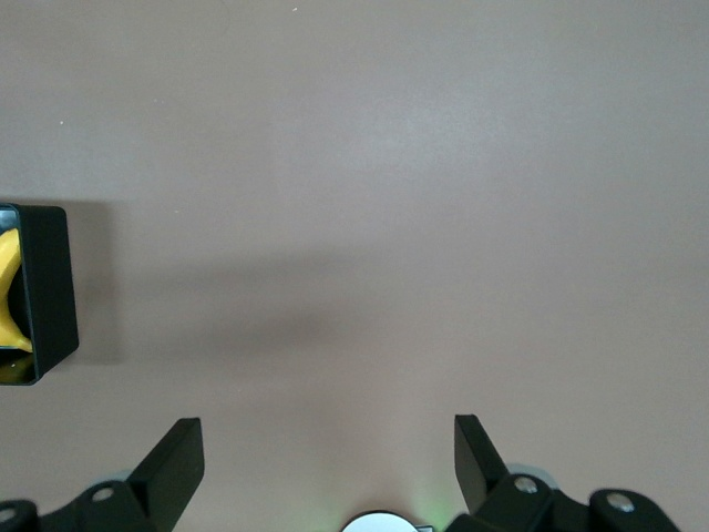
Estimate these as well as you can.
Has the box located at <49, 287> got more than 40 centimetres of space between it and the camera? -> yes
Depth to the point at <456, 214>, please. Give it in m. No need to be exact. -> 0.62
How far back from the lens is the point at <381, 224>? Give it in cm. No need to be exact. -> 62
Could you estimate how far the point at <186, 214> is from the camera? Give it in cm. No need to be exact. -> 62
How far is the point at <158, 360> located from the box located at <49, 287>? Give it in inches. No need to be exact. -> 7
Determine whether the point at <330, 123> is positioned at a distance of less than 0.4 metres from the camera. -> no
